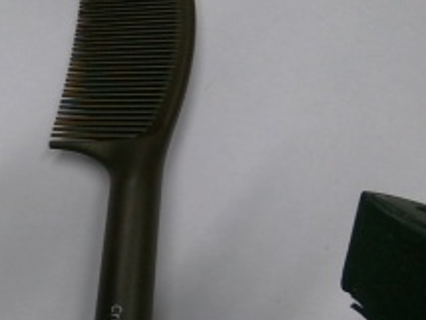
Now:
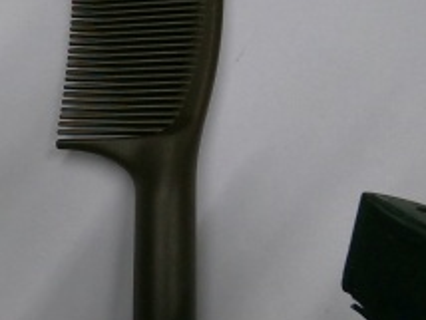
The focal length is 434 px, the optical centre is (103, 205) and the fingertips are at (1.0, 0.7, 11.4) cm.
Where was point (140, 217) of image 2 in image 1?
[112, 204]
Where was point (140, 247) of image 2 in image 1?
[110, 228]
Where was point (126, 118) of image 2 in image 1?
[110, 121]
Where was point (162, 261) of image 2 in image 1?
[127, 235]
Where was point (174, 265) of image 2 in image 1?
[137, 239]
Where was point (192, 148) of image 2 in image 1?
[160, 148]
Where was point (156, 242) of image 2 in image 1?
[123, 224]
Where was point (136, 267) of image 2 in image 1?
[105, 245]
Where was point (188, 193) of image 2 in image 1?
[153, 184]
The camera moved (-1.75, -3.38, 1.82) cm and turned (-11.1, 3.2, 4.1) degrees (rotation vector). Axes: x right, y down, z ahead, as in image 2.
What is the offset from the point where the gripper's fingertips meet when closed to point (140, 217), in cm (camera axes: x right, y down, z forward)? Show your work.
Same point in image 1: (112, 204)
Lens distortion: small
Corrected for the turn = (112, 204) rotated by (11.1, -3.2, -4.1) degrees = (84, 119)
Parallax in y = 119 - 217 = -98 px
Pixels from centre = 119 - 205 = -86 px
Depth = (focal length · move down - pixels from centre · move ahead) / parallax = (434 · (-3.38) - (-86) · 1.82) / (-98) = (-1466.92 - (-156.52)) / (-98) = -1310.4 / (-98) = 13.4 cm
Right of the camera = (x - centre x) · depth / focal length = (140 - 103) · 13.4 / 434 = 1.1 cm
Down from the camera = (y - centre y) · depth / focal length = (217 - 205) · 13.4 / 434 = 0.4 cm
Offset = (right, down, depth) - fingertips = (1.1, 0.4, 13.4) - (1.0, 0.7, 11.4) = (0.1, -0.3, 2.0) cm
Is that point where the fingertips would close? no
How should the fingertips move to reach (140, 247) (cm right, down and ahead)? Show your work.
Same point in image 1: (110, 228)
Lens distortion: small
Corrected for the turn = (110, 228) rotated by (11.1, -3.2, -4.1) degrees = (84, 144)
Parallax in y = 144 - 247 = -103 px
Pixels from centre = 144 - 205 = -61 px
Depth = (focal length · move down - pixels from centre · move ahead) / parallax = (434 · (-3.38) - (-61) · 1.82) / (-103) = (-1466.92 - (-111.02)) / (-103) = -1355.9 / (-103) = 13.2 cm
Right of the camera = (x - centre x) · depth / focal length = (140 - 103) · 13.2 / 434 = 1.1 cm
Down from the camera = (y - centre y) · depth / focal length = (247 - 205) · 13.2 / 434 = 1.3 cm
Offset = (right, down, depth) - fingertips = (1.1, 1.3, 13.2) - (1.0, 0.7, 11.4) = (0.1, 0.6, 1.8) cm
Is that point where the fingertips would close? no
